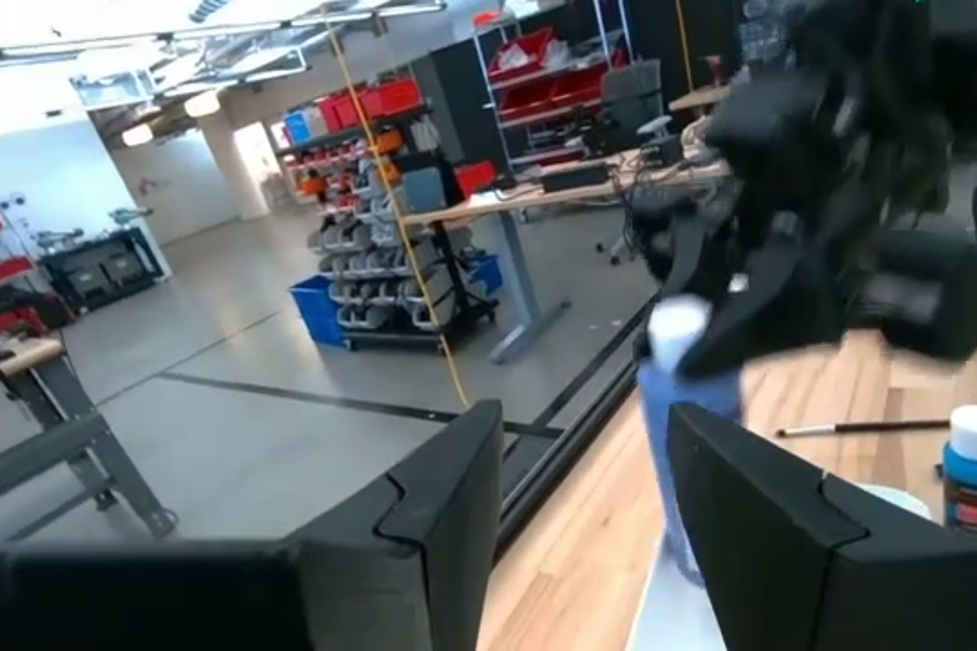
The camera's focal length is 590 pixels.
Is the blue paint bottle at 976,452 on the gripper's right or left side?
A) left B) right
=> B) right
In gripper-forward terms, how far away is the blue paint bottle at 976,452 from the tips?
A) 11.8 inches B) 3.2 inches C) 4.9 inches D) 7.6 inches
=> D) 7.6 inches
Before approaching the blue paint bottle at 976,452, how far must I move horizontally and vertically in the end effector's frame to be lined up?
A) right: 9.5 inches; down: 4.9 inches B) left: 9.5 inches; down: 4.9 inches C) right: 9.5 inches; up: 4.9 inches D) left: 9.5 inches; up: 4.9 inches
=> A) right: 9.5 inches; down: 4.9 inches
